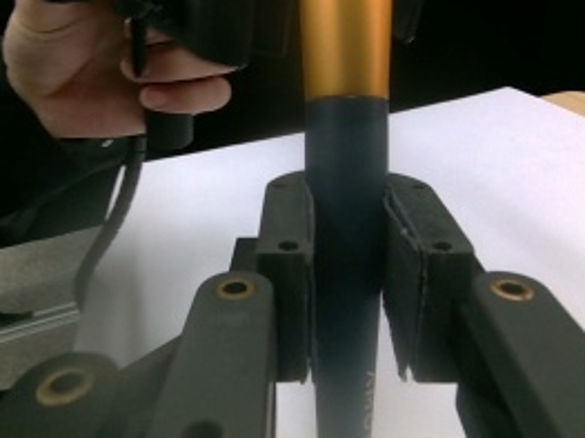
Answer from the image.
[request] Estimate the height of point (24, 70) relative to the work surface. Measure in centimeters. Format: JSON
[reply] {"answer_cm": 17.8}
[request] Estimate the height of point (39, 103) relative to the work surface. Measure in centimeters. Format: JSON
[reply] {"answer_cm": 16.0}
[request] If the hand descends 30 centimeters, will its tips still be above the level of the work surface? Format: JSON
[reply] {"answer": false}
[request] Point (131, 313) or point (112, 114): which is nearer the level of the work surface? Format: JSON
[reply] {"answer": "point (131, 313)"}
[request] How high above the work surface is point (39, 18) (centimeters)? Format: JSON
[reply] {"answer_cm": 19.9}
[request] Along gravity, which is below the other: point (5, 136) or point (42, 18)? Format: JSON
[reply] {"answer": "point (5, 136)"}
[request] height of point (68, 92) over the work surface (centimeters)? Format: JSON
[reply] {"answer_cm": 16.2}
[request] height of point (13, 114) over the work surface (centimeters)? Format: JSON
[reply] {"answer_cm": 15.3}
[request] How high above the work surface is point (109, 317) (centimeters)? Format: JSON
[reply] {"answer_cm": 0.0}
